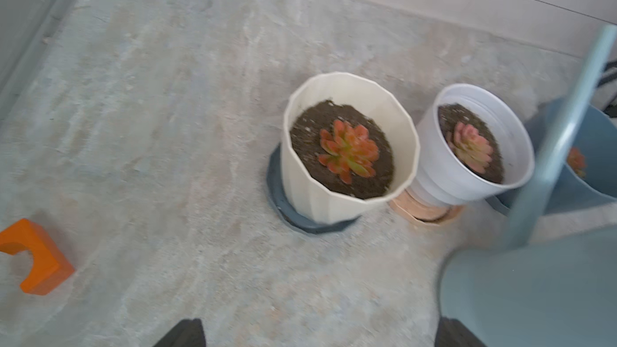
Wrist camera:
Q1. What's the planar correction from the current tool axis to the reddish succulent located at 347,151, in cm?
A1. Right by 3 cm, then down by 4 cm

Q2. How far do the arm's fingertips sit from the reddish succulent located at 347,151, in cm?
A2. 22 cm

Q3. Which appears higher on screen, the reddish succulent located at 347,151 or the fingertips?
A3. The reddish succulent located at 347,151

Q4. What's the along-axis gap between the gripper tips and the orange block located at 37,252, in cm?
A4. 14 cm

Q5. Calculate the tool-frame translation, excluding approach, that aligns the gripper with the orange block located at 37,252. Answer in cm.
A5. Left by 25 cm, then down by 10 cm

